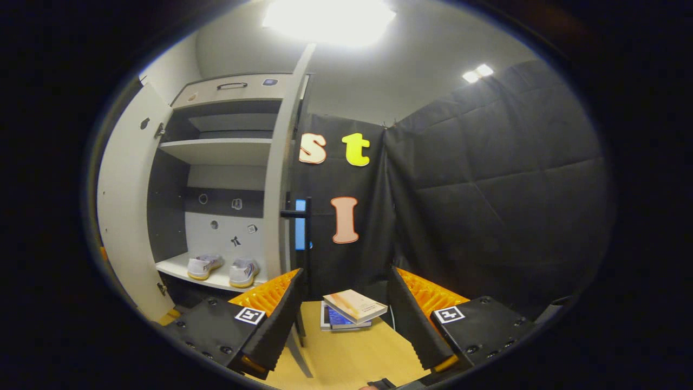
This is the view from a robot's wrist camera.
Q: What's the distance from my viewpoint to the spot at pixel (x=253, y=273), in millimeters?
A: Looks like 430 mm.
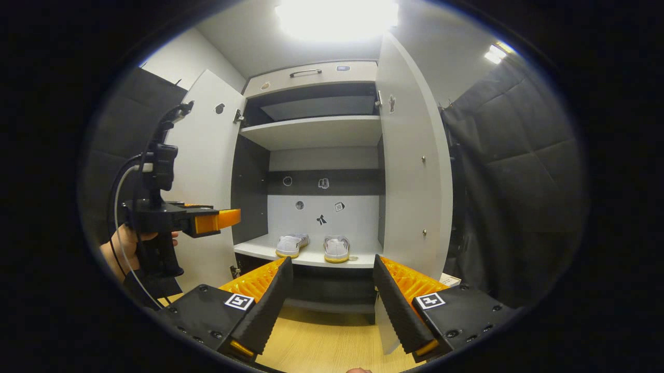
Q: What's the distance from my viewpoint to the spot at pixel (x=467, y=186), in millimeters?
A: Looks like 808 mm.
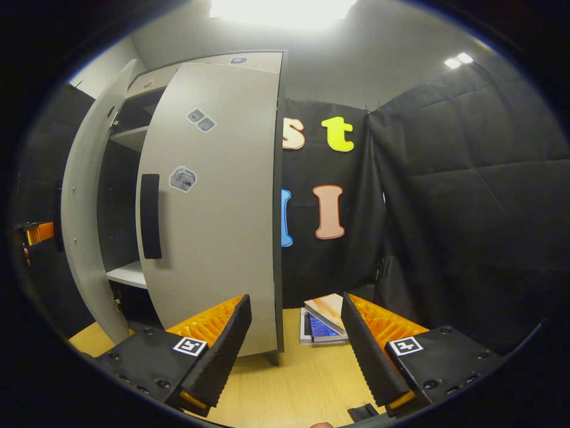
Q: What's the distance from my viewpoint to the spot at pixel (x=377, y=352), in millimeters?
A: Looks like 58 mm.
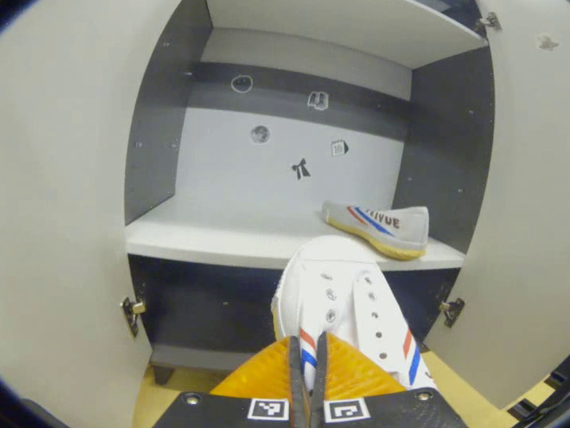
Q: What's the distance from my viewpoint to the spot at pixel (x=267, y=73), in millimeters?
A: Looks like 265 mm.
